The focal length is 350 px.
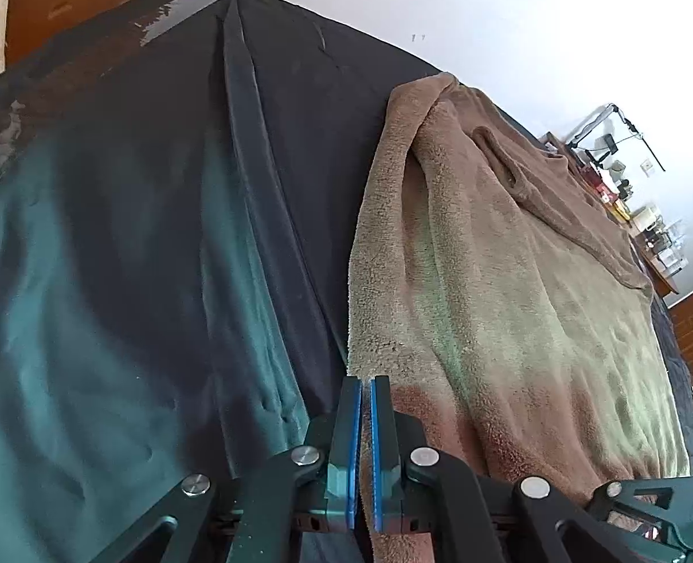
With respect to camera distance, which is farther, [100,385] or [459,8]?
[459,8]

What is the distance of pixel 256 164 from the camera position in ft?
0.669

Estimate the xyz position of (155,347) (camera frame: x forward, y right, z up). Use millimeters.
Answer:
(124, -75, -25)

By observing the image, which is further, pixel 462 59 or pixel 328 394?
pixel 462 59

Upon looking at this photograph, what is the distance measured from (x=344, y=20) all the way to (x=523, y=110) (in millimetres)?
1014

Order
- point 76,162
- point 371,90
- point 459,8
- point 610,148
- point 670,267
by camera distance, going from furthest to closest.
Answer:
point 670,267, point 610,148, point 459,8, point 371,90, point 76,162

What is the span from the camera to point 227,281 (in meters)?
0.155

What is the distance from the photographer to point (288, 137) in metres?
0.238

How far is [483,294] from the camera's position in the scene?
200 millimetres

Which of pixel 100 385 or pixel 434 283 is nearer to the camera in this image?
pixel 100 385

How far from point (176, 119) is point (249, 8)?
30.8cm

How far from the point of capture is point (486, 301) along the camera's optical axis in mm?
199

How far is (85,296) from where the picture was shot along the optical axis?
0.386 feet

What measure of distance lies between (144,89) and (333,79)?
0.664ft

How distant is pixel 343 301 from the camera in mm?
181

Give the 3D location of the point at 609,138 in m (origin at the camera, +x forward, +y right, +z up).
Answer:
(1.535, 1.495, 0.834)

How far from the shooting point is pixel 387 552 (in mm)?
106

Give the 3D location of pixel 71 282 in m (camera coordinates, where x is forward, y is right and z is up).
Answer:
(0.117, -0.114, 0.000)

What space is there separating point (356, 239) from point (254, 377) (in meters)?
0.096

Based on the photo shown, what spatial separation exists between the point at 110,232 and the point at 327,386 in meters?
0.120

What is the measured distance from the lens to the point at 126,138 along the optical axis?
6.57 inches

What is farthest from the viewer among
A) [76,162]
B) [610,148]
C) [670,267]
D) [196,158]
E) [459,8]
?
[670,267]

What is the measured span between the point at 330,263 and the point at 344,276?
11mm
